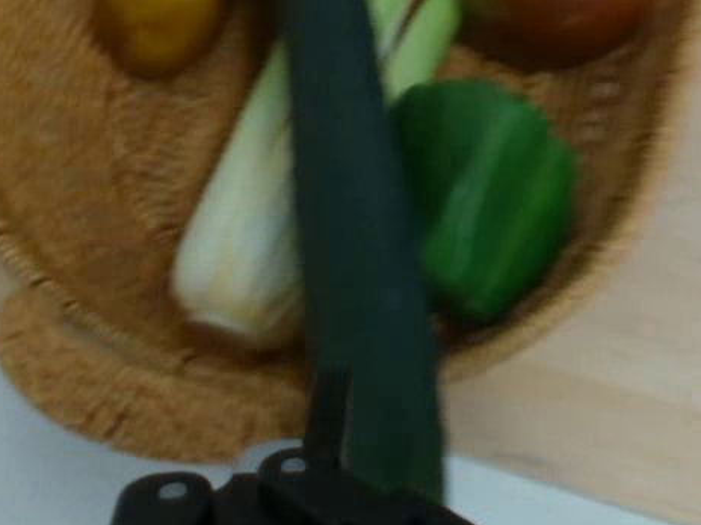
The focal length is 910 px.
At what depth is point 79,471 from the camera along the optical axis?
36.7 centimetres

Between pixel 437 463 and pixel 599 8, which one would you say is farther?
pixel 599 8

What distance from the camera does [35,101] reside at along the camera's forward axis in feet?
1.25

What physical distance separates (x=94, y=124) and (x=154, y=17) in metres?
0.06

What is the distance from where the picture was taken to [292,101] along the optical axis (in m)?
0.32

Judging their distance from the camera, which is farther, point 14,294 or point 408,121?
point 408,121

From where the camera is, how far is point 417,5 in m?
0.40

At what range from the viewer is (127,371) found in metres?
0.27

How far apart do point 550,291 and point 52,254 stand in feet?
0.60

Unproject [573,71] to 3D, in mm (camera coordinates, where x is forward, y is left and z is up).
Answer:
(397, -97, 83)

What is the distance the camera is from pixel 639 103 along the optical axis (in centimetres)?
35.8

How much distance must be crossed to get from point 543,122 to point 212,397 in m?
0.16

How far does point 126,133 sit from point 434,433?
21.4 centimetres

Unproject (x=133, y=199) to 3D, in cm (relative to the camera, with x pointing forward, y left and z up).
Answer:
(39.4, 9.1, 2.6)

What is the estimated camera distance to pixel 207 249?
1.106ft

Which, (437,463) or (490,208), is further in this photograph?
(490,208)

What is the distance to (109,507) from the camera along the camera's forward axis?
36.1 cm

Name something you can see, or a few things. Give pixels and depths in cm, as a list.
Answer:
- basket [101,380]: 26.4 cm
- cucumber [358,260]: 27.6 cm
- green pepper [491,198]: 31.5 cm
